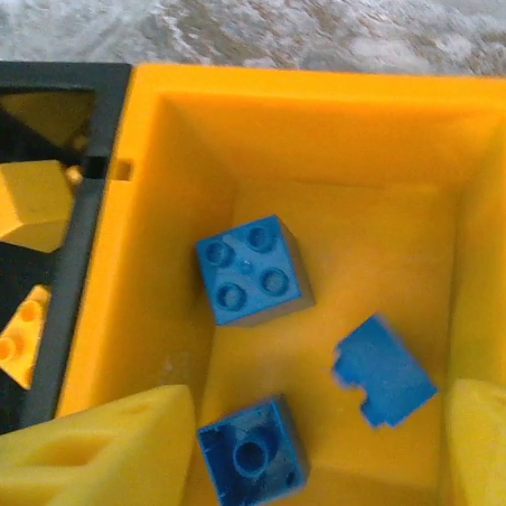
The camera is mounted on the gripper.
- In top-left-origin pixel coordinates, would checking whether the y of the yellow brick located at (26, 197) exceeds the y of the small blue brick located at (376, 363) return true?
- no
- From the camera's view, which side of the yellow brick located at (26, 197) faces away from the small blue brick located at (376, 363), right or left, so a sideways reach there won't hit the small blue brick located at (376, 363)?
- left
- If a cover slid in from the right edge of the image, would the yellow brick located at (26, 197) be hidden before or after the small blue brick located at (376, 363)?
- after
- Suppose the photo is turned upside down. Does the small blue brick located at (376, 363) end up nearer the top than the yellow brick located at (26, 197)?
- yes
